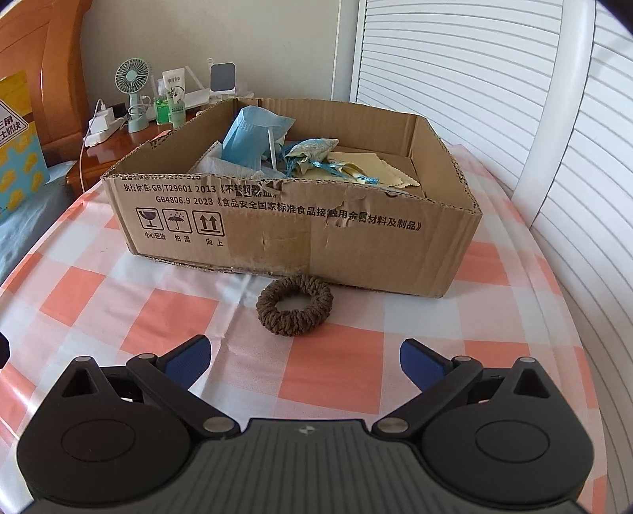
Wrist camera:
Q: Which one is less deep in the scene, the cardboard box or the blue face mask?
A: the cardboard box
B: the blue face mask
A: A
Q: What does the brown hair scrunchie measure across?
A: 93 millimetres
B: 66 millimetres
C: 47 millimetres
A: C
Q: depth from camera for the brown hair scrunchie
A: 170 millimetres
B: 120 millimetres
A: A
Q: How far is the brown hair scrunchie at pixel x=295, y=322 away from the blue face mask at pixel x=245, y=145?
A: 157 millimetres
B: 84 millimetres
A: A
